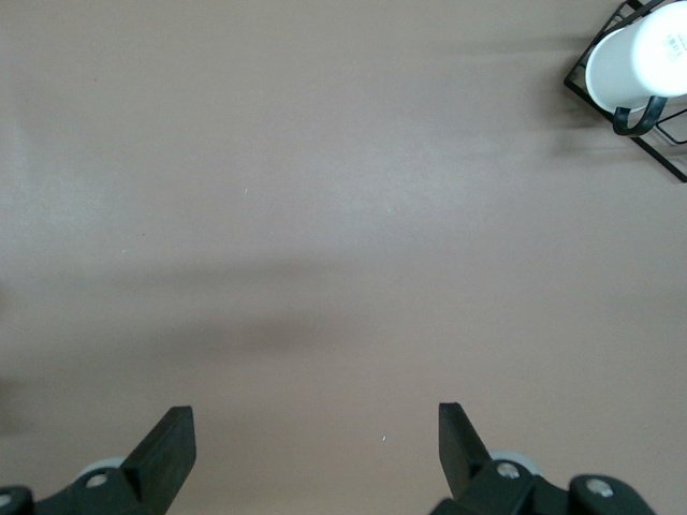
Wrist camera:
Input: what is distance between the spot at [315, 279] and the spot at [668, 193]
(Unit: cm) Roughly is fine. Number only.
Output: 50
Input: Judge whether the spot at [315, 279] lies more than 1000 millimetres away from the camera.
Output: Nope
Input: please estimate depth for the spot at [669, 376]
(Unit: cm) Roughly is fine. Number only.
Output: 59
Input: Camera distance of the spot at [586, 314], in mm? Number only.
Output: 581
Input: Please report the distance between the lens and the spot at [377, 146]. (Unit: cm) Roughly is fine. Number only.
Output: 55
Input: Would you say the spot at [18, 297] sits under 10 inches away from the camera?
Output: Nope
